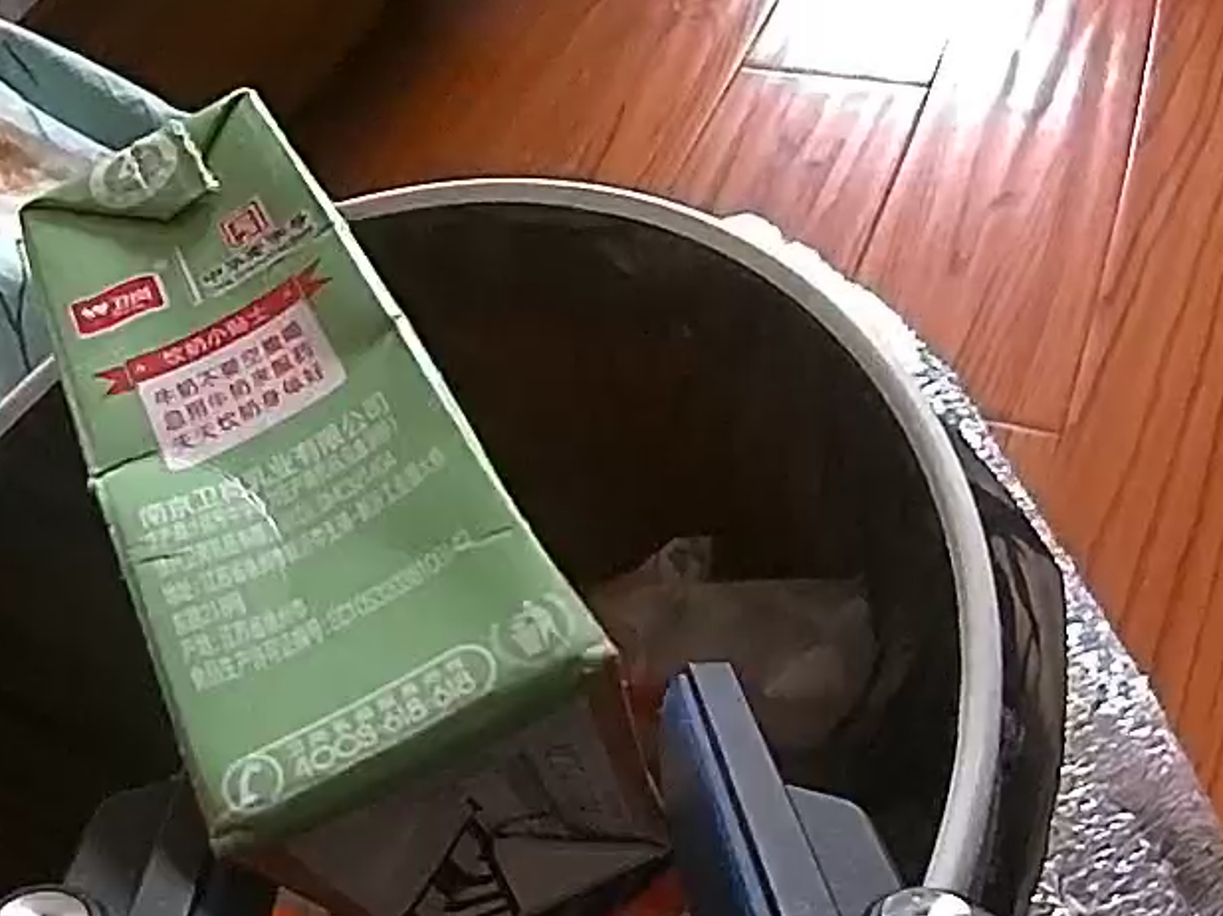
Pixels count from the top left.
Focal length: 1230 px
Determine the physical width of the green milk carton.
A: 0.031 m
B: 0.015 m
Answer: A
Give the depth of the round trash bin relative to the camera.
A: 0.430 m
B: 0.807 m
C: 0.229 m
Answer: C
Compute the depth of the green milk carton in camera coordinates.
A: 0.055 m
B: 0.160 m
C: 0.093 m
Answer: C
